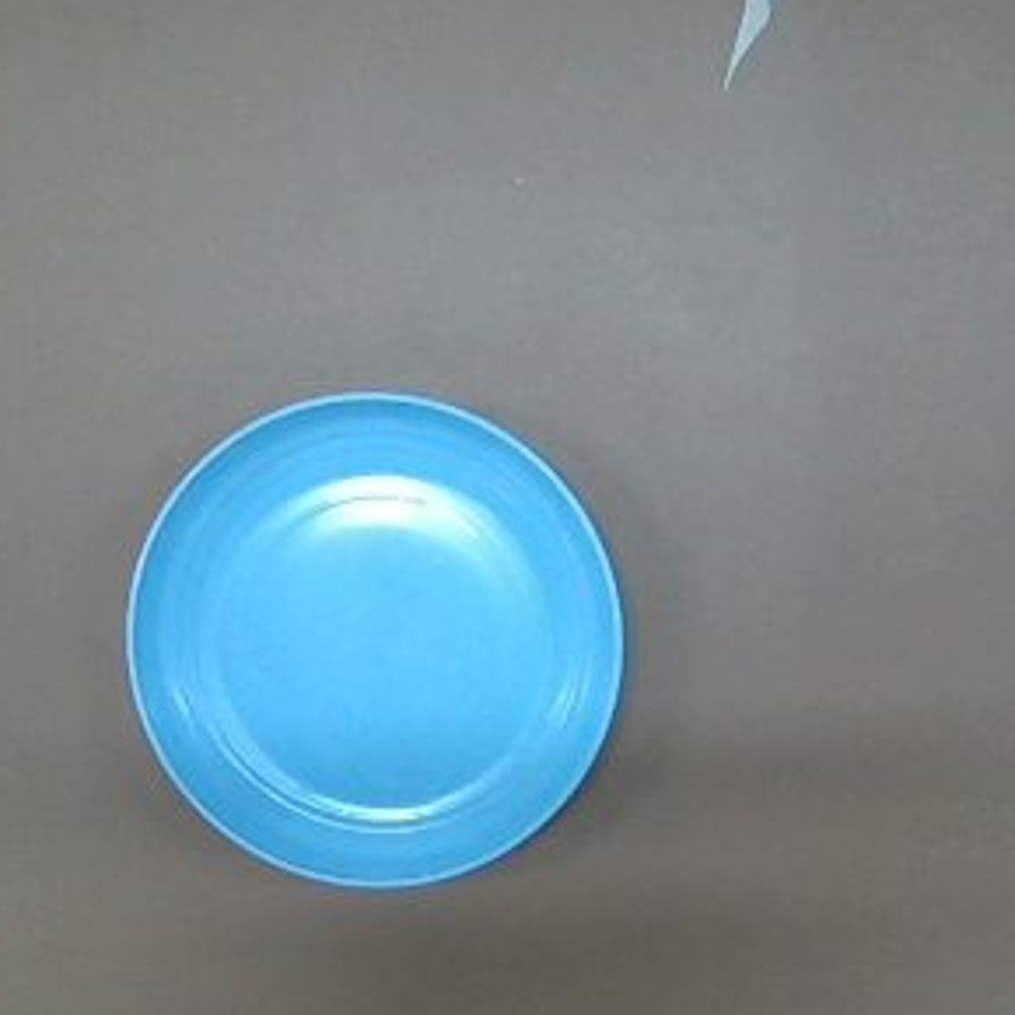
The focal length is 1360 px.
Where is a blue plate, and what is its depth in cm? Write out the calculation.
Position in the image: (376, 645)
Opposite edges: (127, 640), (624, 640)
Span in pixels = 624 - 127 = 497 px
Physical span ≈ 19.8 cm
Distance from the camera = focal length * physical span / span in pixels = 1360 * 19.8 / 497 = 54.2 cm
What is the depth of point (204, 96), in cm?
53.6
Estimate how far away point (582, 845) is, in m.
0.572
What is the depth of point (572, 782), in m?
0.546
